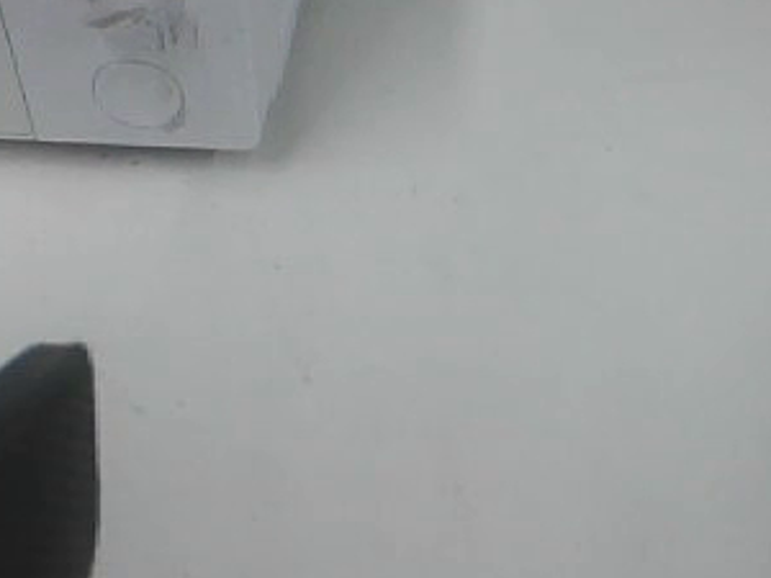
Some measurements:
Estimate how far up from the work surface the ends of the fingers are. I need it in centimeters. To bring its tips level with the work surface, the hand must descend 29.2 cm.
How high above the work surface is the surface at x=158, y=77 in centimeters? The surface at x=158, y=77 is 5.7 cm above the work surface.
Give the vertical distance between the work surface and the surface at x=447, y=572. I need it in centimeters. The surface at x=447, y=572 is 0.0 cm above the work surface.
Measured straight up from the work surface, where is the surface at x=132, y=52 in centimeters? The surface at x=132, y=52 is 7.0 cm above the work surface.
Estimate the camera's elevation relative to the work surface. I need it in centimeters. The camera is 39.7 cm above the work surface.
